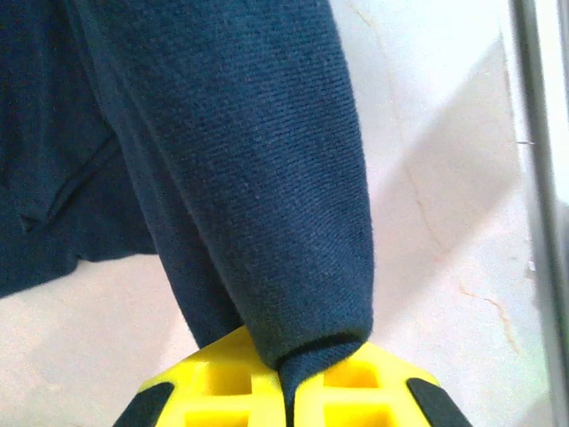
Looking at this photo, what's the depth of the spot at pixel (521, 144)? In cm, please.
18.1cm
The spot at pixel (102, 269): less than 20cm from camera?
nope
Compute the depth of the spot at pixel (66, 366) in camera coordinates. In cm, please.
36.0cm
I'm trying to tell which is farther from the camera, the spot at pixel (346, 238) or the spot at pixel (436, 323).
the spot at pixel (436, 323)
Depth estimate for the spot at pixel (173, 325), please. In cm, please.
29.5cm
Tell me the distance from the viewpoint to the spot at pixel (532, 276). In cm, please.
20.7cm
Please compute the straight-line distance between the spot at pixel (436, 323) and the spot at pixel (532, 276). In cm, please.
6.5cm
